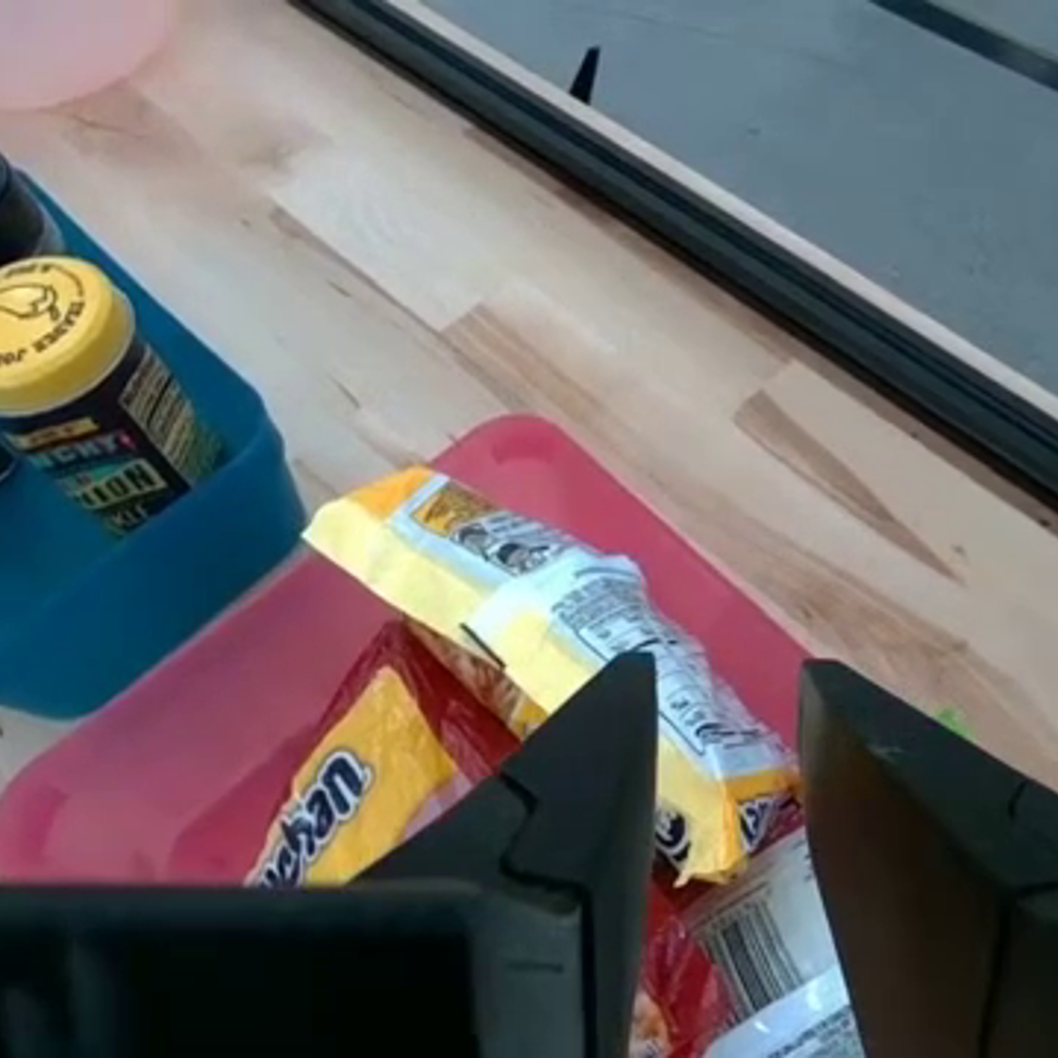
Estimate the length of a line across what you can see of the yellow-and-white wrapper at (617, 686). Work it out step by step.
Physical span ≈ 11.6 cm
Edge pixels: (387, 476), (769, 825)
Apparent span = √((769 - 387)² + (825 - 476)²) = 517 px
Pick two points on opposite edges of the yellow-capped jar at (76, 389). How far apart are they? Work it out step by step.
Physical span ≈ 4.6 cm
Edge pixels: (9, 440), (141, 341)
Apparent span = √((141 - 9)² + (440 - 341)²) = 165 px
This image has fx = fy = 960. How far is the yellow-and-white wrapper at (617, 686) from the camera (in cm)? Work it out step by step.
Depth = focal length × physical span / apparent span = 960 × 11.6 / 517 = 21.5 cm
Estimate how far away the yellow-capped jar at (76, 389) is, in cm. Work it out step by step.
Depth = focal length × physical span / apparent span = 960 × 4.6 / 165 = 26.8 cm
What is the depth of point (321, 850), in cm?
21.7
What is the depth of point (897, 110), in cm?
175.0
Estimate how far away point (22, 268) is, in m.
0.267
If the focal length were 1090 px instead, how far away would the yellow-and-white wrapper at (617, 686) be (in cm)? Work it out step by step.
Depth = focal length × physical span / apparent span = 1090 × 11.6 / 517 = 24.5 cm
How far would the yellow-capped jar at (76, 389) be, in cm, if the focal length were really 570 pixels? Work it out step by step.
Depth = focal length × physical span / apparent span = 570 × 4.6 / 165 = 15.9 cm
